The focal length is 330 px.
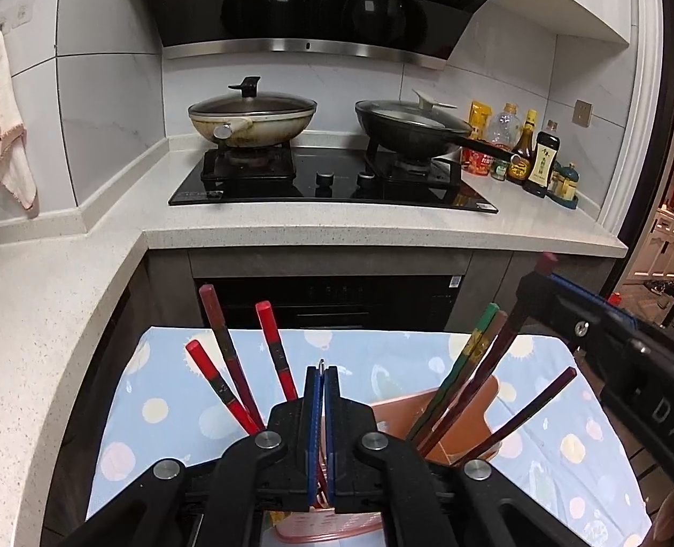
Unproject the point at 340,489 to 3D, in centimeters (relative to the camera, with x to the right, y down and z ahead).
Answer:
(0.1, 4.9, 6.4)

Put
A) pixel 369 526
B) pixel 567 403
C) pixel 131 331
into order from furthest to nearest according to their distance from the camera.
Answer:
pixel 131 331 > pixel 567 403 > pixel 369 526

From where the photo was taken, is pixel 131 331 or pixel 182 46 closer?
pixel 131 331

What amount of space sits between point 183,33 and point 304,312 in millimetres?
869

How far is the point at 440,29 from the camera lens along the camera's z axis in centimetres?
74.4

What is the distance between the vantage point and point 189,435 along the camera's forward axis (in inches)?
11.55

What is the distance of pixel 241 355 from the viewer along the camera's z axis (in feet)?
1.251

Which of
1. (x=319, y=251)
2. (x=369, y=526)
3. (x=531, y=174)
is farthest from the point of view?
(x=531, y=174)

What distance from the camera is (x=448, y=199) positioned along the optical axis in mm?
745

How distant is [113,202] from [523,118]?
1.362m

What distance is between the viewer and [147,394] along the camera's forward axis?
32.5 cm

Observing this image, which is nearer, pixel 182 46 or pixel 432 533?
pixel 432 533

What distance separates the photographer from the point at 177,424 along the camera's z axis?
11.84 inches

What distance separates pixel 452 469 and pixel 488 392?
0.195m

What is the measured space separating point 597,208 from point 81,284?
1389mm

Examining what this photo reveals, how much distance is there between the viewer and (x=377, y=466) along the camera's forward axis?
7.1 cm

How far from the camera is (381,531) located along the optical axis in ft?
0.777

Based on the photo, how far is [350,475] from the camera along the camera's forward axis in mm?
68

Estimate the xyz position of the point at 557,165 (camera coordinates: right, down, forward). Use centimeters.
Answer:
(79.4, -39.7, 94.5)

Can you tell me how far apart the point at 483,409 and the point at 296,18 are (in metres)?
0.986

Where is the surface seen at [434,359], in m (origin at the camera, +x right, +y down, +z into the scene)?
(0.132, 0.114, 0.418)

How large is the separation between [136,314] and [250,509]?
562 mm

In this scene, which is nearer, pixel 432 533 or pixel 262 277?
pixel 432 533
